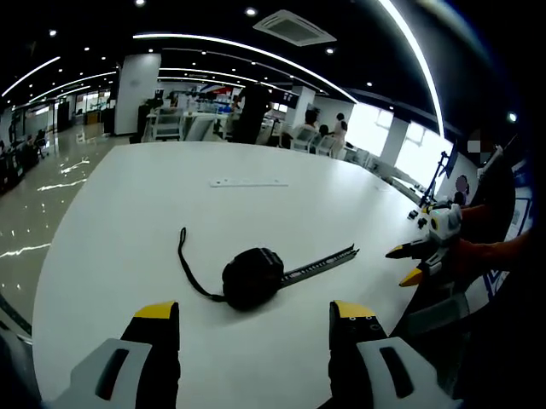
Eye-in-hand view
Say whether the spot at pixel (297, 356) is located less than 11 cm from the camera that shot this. nope
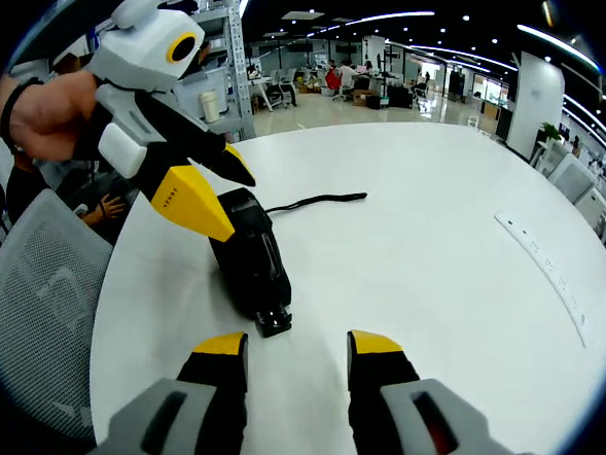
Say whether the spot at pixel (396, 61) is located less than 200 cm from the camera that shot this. nope
